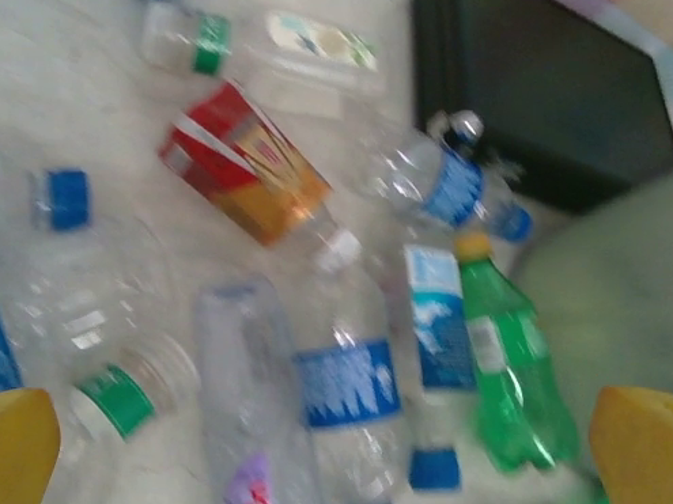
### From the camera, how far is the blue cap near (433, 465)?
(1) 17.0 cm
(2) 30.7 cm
2

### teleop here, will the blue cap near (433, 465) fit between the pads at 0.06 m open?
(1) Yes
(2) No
1

